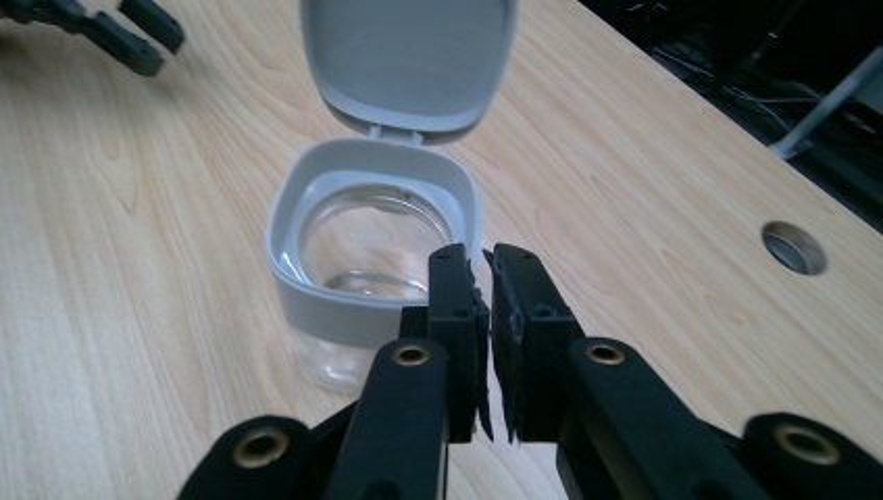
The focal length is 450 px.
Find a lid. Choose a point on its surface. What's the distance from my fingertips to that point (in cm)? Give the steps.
Where the fingertips would meet: pixel (476, 276), depth ≈ 11.2 cm
Lid: pixel (407, 57), depth ≈ 17.3 cm
Forward = object depth − fingertip depth = 17.3 − 11.2 = 6.1 cm
Right of the fingertips ≈ -2.2 cm
Down from the fingertips ≈ -8.0 cm
Distance = √(forward² + right² + down²) = √(6.1² + (-2.2)² + (-8.0)²) = 10.3 cm
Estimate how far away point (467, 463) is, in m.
0.218
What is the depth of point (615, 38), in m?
0.463
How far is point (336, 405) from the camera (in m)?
0.224
